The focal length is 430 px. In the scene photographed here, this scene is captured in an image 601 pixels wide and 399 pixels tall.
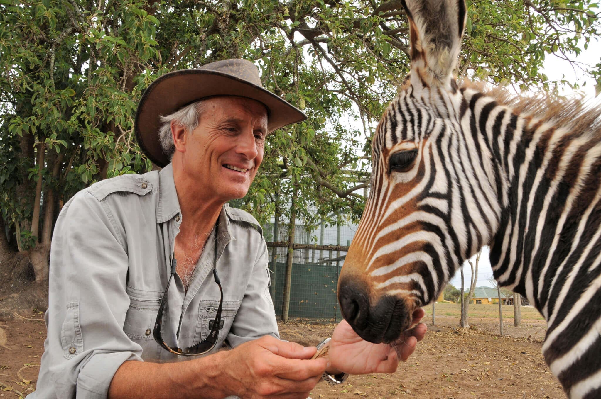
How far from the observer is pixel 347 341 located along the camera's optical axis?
1.91 metres

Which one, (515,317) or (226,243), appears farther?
(515,317)

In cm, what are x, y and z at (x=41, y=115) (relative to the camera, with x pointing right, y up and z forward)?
(-327, 106, 538)

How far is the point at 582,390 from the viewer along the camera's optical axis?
3.84 feet

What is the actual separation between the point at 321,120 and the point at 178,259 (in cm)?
437

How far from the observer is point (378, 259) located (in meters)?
1.54

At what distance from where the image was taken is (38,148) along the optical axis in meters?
7.78

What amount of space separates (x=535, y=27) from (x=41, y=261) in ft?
31.7

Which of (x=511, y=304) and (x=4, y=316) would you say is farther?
(x=511, y=304)

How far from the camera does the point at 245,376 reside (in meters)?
1.57

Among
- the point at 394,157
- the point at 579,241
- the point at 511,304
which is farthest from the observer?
the point at 511,304

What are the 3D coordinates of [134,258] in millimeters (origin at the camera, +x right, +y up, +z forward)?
(-793, -284, 2039)

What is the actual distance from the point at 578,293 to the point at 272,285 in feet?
33.7

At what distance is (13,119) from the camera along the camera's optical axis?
525cm

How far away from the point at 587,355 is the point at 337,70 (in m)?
6.11

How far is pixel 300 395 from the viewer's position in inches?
66.8

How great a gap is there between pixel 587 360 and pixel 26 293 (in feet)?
29.2

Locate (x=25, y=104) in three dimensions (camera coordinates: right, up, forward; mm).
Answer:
(-4472, 1552, 6934)

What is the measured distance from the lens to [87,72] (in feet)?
20.0

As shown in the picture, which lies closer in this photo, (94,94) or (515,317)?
(94,94)

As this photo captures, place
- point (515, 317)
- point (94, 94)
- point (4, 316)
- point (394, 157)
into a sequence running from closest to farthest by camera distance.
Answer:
point (394, 157) < point (94, 94) < point (4, 316) < point (515, 317)

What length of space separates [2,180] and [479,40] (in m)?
7.94

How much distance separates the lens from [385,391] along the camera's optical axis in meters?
5.53
